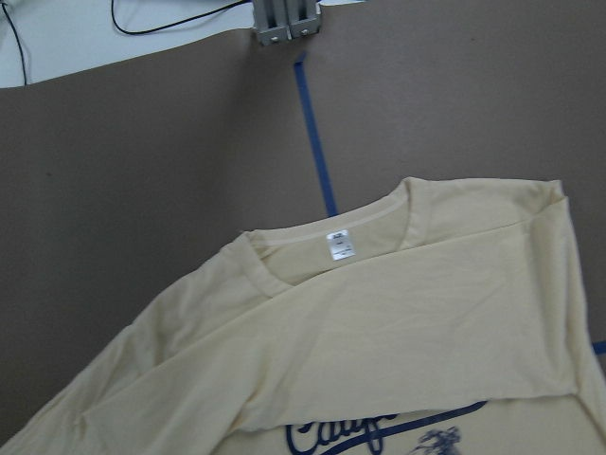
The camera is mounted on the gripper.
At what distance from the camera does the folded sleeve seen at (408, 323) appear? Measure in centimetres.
39.1

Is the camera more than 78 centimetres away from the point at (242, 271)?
no

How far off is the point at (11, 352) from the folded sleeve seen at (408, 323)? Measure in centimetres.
37.2

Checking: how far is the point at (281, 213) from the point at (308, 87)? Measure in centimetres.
14.0

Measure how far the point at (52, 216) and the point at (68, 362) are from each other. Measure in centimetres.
14.7

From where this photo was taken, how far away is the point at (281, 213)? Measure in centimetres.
42.7

